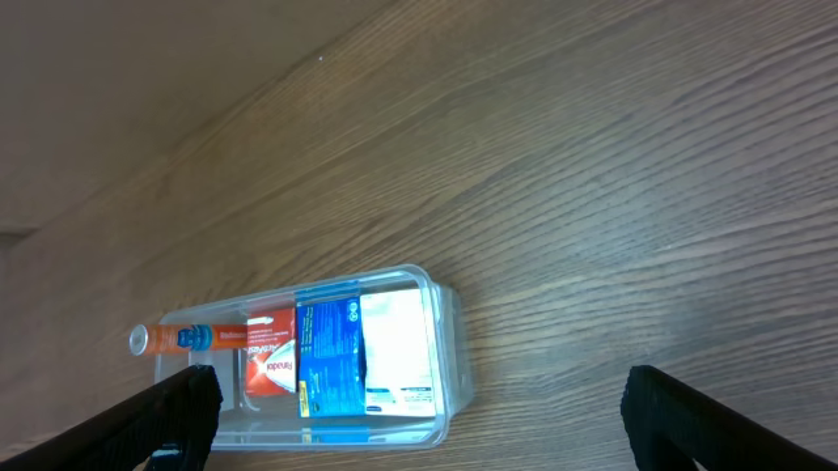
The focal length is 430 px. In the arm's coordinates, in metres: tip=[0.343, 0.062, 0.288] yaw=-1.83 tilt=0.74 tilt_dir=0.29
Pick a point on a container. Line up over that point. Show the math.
Container: at (400, 433)
Spot straight below the gripper: (567, 334)
Gap right in the image ≈ -0.129 m
Gap up in the image ≈ -0.081 m
Image right, in the arm's axes = (cos(yaw), sin(yaw)) = (cos(-1.83), sin(-1.83)) = (-0.256, -0.967)
Image up, in the arm's axes = (-sin(yaw), cos(yaw)) = (0.967, -0.256)
Move = gap right · image right + gap up · image up = -0.129 · (-0.256, -0.967) + (-0.081) · (0.967, -0.256) = (-0.045, 0.145) m
New position = tip + move = (0.343, 0.062) + (-0.045, 0.145) = (0.298, 0.207) m
Distance to move = √((-0.045)² + 0.145²) = 0.152 m
Lined up already (within 0.02 m)? 0.152 ≥ 0.02, so no
